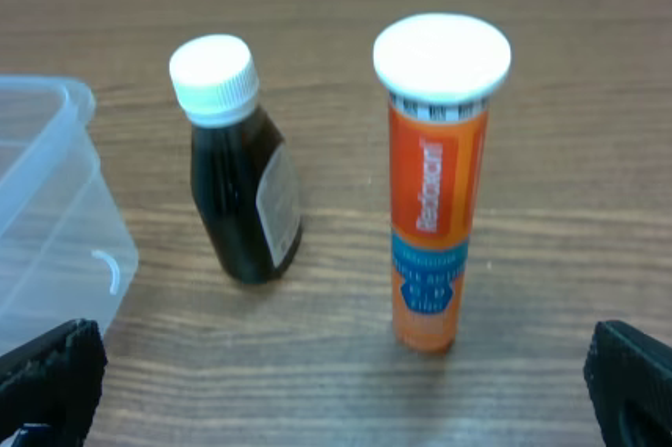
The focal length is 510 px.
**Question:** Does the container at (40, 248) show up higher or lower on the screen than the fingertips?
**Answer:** Higher

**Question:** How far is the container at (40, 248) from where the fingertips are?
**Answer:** 0.140 meters

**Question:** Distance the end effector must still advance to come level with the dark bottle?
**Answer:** 0.107 meters

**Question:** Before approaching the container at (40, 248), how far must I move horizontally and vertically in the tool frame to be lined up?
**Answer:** 0.109 meters to the left; 0.034 meters down

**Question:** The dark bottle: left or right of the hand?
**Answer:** Left

